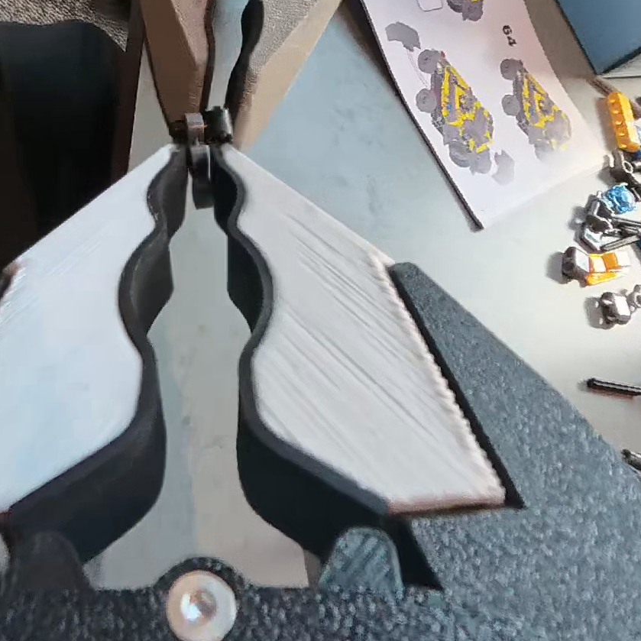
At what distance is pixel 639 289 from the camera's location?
34.3 centimetres

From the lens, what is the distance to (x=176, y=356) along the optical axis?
0.669ft

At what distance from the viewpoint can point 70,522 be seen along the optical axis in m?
0.067

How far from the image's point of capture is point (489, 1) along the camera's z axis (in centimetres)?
34.3

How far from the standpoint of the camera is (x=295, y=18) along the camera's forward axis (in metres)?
0.144

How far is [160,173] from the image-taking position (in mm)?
115

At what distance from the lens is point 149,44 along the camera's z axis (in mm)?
139

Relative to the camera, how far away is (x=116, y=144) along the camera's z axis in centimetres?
22.4

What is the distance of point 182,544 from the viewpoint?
0.630 ft
